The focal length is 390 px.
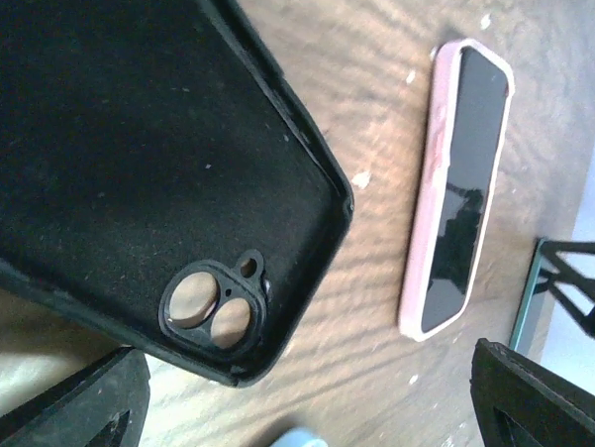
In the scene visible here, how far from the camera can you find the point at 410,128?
17.8cm

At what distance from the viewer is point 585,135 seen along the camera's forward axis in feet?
1.624

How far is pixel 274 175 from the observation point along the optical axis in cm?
12.1

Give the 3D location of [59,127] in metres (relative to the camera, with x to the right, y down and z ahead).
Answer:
(-0.048, -0.019, 0.079)

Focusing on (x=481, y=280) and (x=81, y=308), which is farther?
(x=481, y=280)

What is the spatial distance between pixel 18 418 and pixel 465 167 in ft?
0.655

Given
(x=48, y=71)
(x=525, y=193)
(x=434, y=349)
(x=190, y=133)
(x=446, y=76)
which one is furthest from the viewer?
(x=525, y=193)

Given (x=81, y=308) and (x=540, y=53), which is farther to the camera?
(x=540, y=53)

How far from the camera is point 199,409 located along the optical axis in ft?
0.394

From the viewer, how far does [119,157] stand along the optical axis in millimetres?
88

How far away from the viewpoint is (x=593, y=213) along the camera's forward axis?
597 millimetres

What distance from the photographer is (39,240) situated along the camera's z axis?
80 millimetres

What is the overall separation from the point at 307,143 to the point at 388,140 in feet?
0.176

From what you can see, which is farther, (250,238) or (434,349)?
(434,349)

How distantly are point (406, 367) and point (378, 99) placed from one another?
156mm

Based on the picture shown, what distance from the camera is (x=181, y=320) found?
10.9 centimetres

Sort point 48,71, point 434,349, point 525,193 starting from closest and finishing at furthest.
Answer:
point 48,71 → point 434,349 → point 525,193

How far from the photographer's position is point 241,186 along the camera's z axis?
0.113m

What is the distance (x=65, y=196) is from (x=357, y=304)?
127mm

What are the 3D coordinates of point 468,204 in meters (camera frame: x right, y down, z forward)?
(0.095, -0.010, 0.213)

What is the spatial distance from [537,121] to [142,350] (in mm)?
353

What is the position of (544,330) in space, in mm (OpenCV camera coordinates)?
(360, 156, 551)

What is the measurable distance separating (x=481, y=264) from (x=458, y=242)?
9.3 cm
